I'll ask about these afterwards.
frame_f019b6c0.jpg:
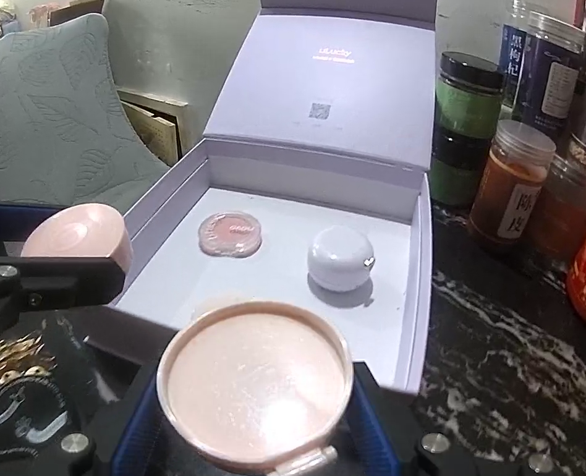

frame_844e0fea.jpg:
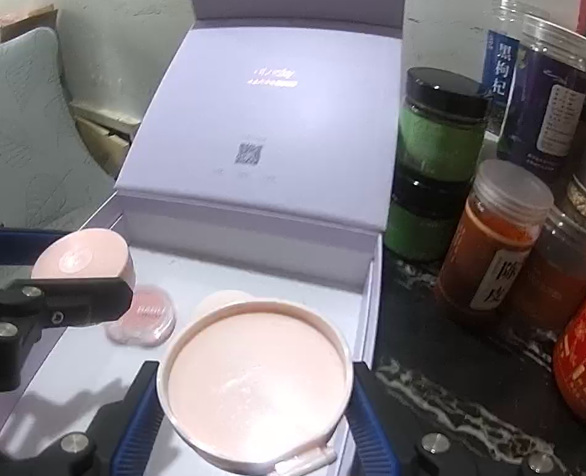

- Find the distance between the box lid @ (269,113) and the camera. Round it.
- 31 cm
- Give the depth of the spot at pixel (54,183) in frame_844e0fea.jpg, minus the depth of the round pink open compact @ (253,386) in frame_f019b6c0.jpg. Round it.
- 63 cm
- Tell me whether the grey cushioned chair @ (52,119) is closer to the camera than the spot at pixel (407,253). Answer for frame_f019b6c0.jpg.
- no
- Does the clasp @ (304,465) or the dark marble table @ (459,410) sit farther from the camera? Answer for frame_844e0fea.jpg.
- the dark marble table
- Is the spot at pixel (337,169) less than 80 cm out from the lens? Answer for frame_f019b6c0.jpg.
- yes
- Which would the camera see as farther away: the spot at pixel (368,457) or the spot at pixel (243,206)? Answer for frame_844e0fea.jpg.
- the spot at pixel (243,206)
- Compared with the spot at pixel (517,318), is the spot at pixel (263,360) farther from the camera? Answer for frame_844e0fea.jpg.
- no
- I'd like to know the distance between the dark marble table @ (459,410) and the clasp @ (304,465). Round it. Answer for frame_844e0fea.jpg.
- 19 cm
